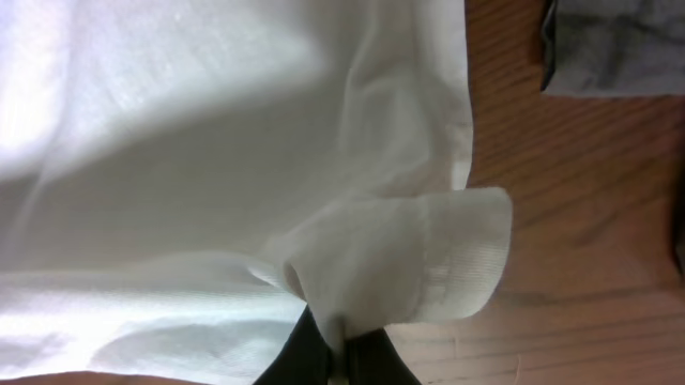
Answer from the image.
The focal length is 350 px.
> Compared with the surface at [135, 237], is the surface at [374, 135] farther from the camera? Return a boolean.
False
> Compared with the surface at [78, 289], is the surface at [272, 164] farther from the camera? Return a boolean.
False
> Depth reading at the surface at [351, 156]?
About 5.9 in.
> How far away from the viewer does the surface at [166, 120] sit?
Maybe 5.8 in.
> What distance separates the surface at [203, 179] from the camera?
About 6.2 in.
> Say how far the surface at [135, 237] is from the surface at [78, 289].
My estimate is 1.9 in.
> In the actual world, the surface at [272, 164] is how far from the surface at [203, 179]?
Just about 1.3 in.
